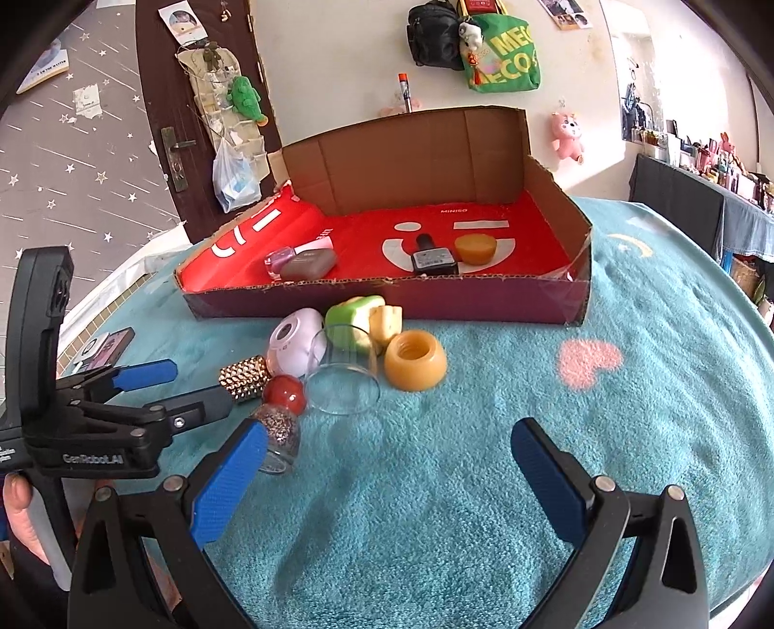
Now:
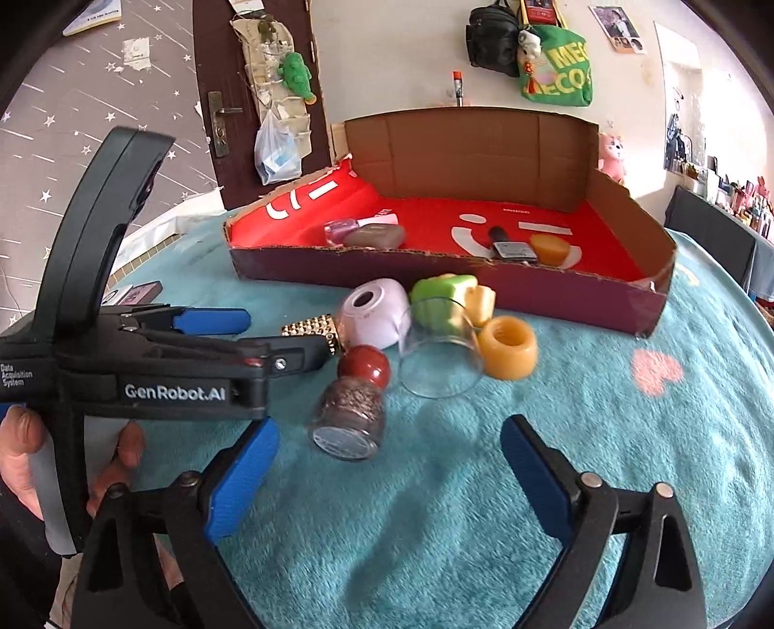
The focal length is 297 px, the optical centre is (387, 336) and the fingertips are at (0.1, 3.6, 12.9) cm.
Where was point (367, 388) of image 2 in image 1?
[280, 414]
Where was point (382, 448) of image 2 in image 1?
[298, 463]
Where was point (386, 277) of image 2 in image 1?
[306, 306]
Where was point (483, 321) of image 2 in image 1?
[388, 338]
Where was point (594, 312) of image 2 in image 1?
[514, 309]
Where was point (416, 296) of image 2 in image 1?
[327, 323]
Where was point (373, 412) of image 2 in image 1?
[284, 434]
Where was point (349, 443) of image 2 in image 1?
[271, 461]
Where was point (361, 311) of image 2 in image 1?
[281, 343]
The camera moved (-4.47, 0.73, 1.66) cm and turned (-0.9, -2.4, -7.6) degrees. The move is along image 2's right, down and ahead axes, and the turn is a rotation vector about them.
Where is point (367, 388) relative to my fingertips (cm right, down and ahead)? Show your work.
In image 1: (280, 414)
Lens distortion: too large to triangulate
Estimated depth: about 12.4 cm
Right of the camera = (x - centre x) * depth / focal length = (367 - 387) * 12.4 / 297 = -0.8 cm
Down from the camera = (y - centre y) * depth / focal length = (388 - 336) * 12.4 / 297 = 2.2 cm
From the fingertips = (right, down, depth) - fingertips = (-0.8, 2.2, 12.4) - (0.1, 3.6, 12.9) = (-0.9, -1.4, -0.5) cm
Is that point where the fingertips would close? maybe
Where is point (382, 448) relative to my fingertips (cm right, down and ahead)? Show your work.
In image 1: (298, 463)
Lens distortion: too large to triangulate
Estimated depth: about 12.5 cm
Right of the camera: about -0.2 cm
Down from the camera: about 5.0 cm
From the fingertips = (right, down, depth) - fingertips = (-0.2, 5.0, 12.5) - (0.1, 3.6, 12.9) = (-0.3, 1.4, -0.4) cm
Is that point where the fingertips would close? maybe
